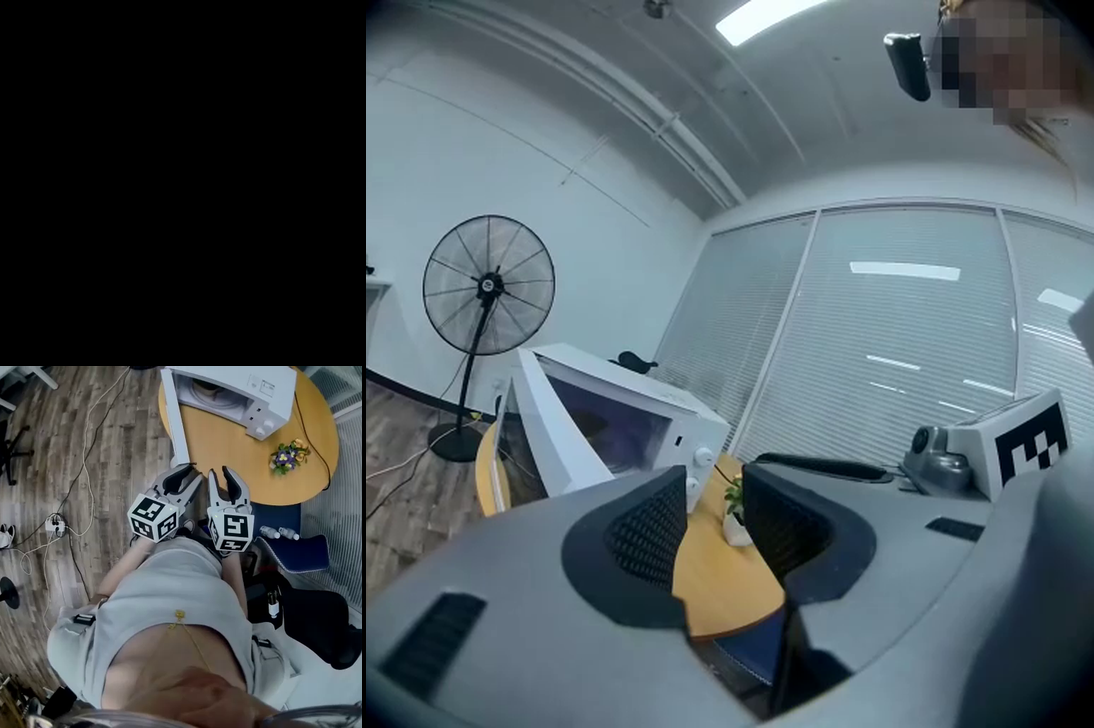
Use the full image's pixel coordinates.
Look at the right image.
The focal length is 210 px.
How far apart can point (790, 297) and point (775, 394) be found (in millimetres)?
552

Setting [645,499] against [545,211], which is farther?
[545,211]

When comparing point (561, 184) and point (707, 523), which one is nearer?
point (707, 523)

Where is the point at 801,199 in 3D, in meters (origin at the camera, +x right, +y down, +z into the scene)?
(0.581, -1.283, 1.408)

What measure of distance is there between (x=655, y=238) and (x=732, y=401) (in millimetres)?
1685

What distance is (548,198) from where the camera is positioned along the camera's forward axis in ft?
3.462

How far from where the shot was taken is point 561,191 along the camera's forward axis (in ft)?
3.628

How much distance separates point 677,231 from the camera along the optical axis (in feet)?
6.374

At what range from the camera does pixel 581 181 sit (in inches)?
46.81

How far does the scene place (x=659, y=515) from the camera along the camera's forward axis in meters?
0.079

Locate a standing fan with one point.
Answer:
[490, 292]

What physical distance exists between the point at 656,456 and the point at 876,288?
1147 millimetres

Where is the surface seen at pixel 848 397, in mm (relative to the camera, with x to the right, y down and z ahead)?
(507, 142, 855)

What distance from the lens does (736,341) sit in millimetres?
1332

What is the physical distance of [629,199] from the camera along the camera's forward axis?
1.536 m

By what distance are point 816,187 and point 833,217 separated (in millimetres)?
484

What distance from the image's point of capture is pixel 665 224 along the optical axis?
1833mm

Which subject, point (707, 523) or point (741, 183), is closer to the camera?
point (707, 523)

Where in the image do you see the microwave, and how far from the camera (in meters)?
(631, 414), 0.584 meters
